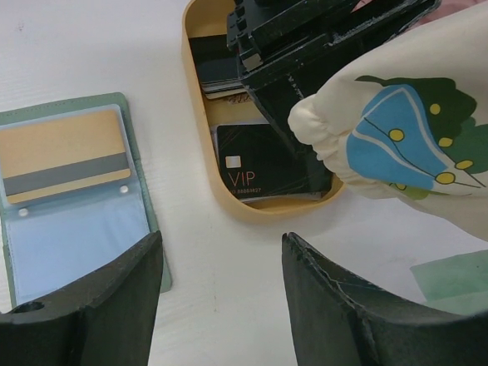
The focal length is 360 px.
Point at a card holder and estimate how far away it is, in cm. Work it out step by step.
Location: (76, 210)
Endpoints: (0, 210), (145, 182)
Size in the image = sqrt((145 - 0)^2 + (210 - 182)^2) = 148 px
Physical size: about 10.2 cm
Distance from the camera = focal length * physical size / size in the image = 360 * 10.2 / 148 = 24.8 cm
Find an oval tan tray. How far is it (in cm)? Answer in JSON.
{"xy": [204, 18], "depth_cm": 30.7}
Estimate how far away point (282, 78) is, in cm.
18.8
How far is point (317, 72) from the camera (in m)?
0.192
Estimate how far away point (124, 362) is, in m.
0.093
